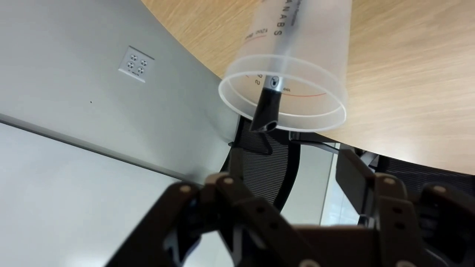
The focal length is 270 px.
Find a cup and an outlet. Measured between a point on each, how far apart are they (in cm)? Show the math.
Cup: at (315, 66), depth ≈ 15.2 cm
Outlet: at (136, 63), depth ≈ 119.1 cm
Difference in the image plane ≈ 56.2 cm
Depth difference = 119.1 − 15.2 = 103.9 cm
Straight-line distance = √(difference in the image plane² + depth difference²) = √(56.2² + 103.9²) = 118.1 cm
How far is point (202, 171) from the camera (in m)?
1.349
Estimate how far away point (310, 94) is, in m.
0.234
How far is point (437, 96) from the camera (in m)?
0.328
